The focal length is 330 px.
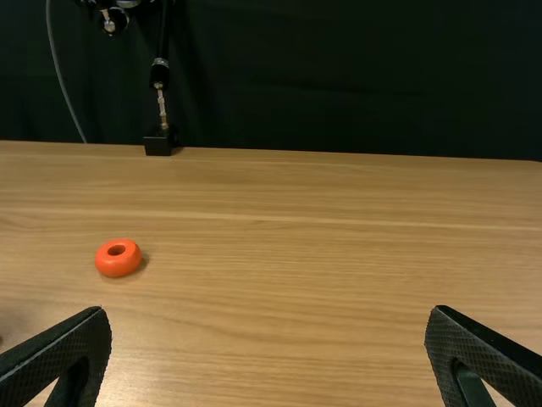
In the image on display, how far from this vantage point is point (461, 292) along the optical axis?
314 mm

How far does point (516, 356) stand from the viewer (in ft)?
0.20

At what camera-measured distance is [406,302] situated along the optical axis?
0.991 feet

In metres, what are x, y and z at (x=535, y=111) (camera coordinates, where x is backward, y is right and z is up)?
(-0.625, 0.519, 0.180)

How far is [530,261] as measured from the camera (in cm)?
35.4

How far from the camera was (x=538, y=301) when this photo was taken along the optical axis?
0.31 meters

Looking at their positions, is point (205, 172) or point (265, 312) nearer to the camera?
point (265, 312)

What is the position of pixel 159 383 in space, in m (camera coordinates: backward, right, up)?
(-0.234, -0.076, -0.128)

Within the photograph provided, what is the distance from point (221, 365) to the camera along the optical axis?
0.809 feet

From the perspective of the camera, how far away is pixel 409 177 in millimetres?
525

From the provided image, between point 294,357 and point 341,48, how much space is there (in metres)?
0.56

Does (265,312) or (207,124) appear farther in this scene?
(207,124)

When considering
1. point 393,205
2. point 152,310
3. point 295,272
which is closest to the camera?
point 152,310

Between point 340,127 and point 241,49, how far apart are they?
25.1 cm

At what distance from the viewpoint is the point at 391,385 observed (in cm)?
23.5

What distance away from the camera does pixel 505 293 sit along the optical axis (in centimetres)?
31.3

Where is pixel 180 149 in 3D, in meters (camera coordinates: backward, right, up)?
(-0.609, -0.157, 0.103)

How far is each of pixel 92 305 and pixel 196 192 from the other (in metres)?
0.22

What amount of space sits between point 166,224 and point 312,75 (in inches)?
16.64

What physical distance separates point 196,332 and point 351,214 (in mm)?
250

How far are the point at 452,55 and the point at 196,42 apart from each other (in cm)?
47.9

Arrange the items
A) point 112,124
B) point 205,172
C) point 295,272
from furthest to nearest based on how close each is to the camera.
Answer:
point 112,124, point 205,172, point 295,272

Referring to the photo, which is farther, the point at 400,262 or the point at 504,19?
the point at 504,19
